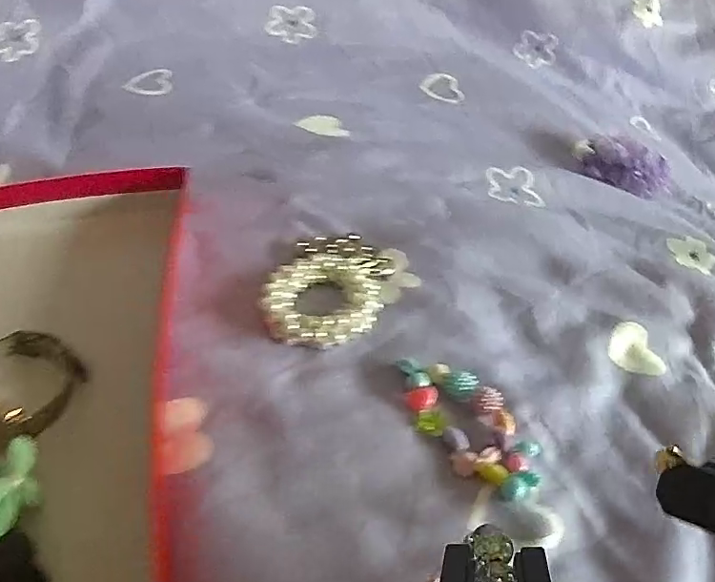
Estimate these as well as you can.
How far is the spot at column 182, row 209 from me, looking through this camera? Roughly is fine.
Approximately 29 centimetres
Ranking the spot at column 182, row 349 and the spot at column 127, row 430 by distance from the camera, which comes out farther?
The spot at column 182, row 349
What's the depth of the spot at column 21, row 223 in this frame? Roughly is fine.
Approximately 32 centimetres
